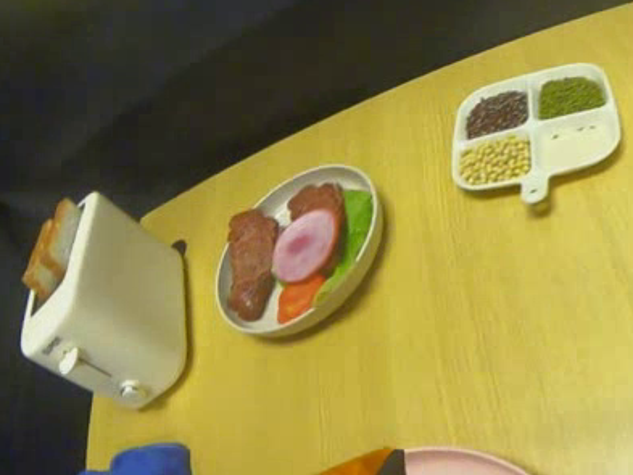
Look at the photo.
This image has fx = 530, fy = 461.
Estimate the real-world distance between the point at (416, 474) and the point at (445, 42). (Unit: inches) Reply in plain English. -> In the real scene, the point at (416, 474) and the point at (445, 42) are separated by 20.1 inches, point to point.
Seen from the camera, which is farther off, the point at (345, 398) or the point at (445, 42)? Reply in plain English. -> Of the point at (345, 398) and the point at (445, 42), the more distant from the viewpoint is the point at (445, 42).
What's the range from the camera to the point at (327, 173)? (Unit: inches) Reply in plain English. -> The point at (327, 173) lies at roughly 20.9 inches from the camera.
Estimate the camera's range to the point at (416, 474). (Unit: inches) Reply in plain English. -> The camera is separated from the point at (416, 474) by 11.2 inches.
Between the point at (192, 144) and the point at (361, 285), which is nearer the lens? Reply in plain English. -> Of the two, the point at (361, 285) and the point at (192, 144), the one nearest the camera is the point at (361, 285).
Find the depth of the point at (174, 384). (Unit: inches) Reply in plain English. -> From the viewpoint of this photo, the point at (174, 384) is 20.0 inches away.
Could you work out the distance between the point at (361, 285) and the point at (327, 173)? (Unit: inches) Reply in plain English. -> The point at (361, 285) and the point at (327, 173) sit about 6.1 inches from each other.
